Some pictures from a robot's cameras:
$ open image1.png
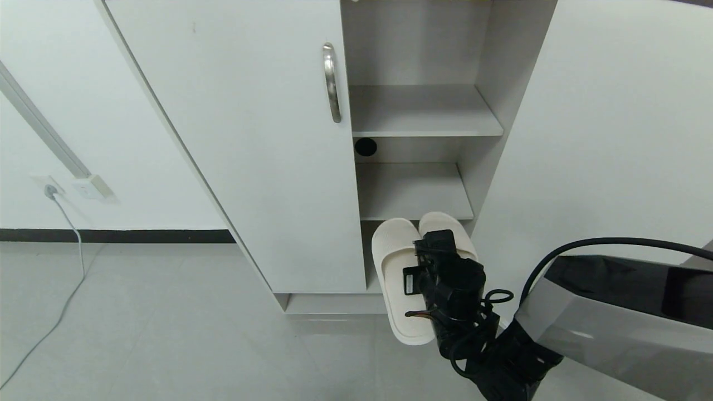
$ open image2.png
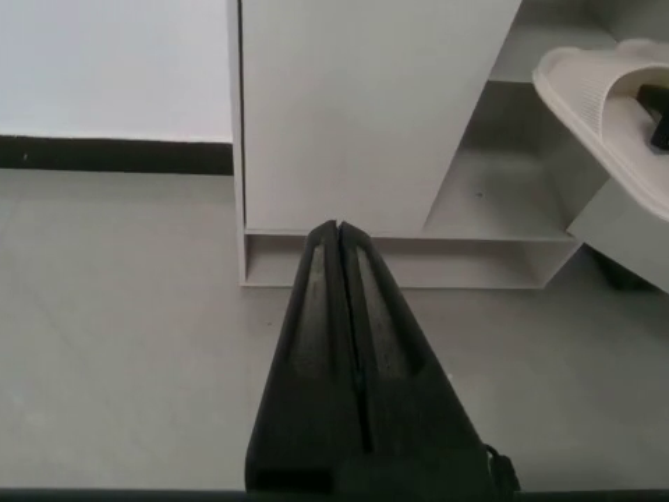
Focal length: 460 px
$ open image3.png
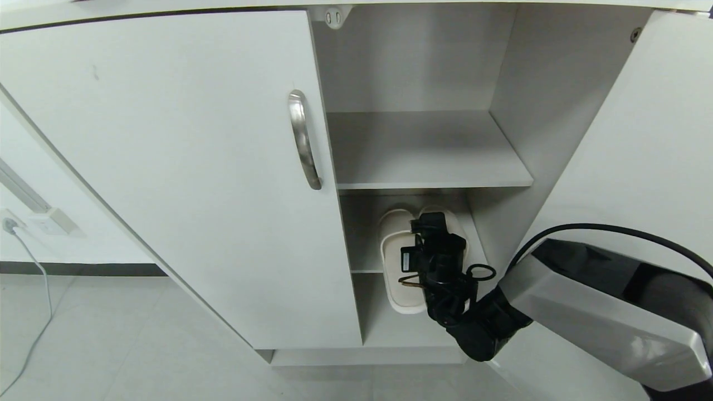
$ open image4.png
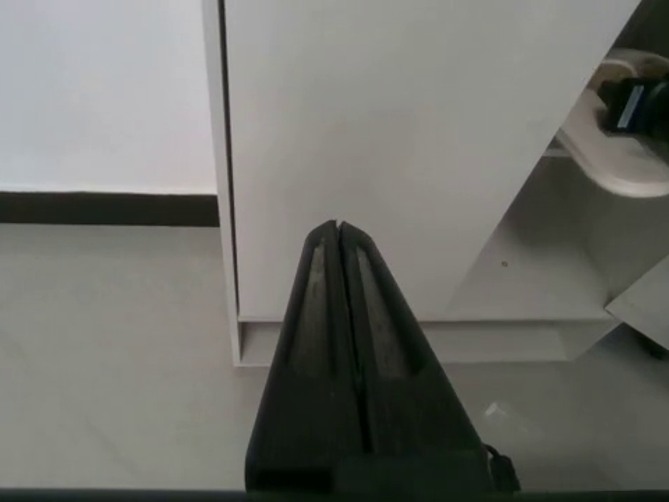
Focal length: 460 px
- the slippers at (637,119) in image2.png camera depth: 14.9 in
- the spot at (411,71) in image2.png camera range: 17.1 in
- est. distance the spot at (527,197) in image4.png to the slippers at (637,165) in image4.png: 11.0 in
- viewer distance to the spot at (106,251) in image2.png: 26.6 in
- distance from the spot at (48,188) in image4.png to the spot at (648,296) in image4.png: 30.8 in
